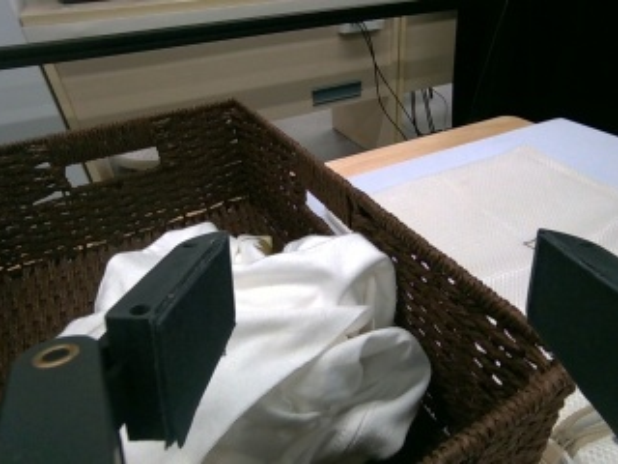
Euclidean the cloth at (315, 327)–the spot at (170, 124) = 29 centimeters
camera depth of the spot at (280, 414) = 17 centimeters
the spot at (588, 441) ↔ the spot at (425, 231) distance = 22 centimeters
